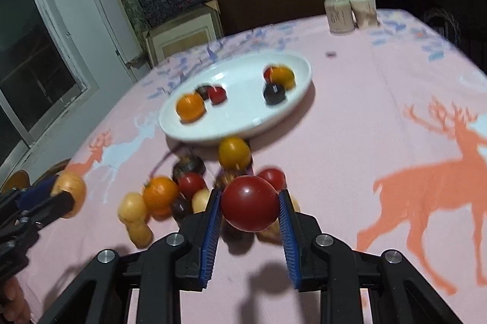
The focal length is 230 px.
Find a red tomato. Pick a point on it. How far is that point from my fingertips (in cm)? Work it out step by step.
Where the fingertips would meet: at (252, 201), depth: about 12.9 cm
Red tomato: at (250, 203), depth: about 10.7 cm
Ahead = object depth - fingertip depth = 10.7 - 12.9 = -2.2 cm
Right of the fingertips: about -0.1 cm
Down from the fingertips: about -0.5 cm
Total distance = sqrt(ahead^2 + right^2 + down^2) = sqrt((-2.2)^2 + (-0.1)^2 + (-0.5)^2) = 2.3 cm
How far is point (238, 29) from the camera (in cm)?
138.6
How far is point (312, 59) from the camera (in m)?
0.430
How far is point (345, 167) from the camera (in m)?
0.223
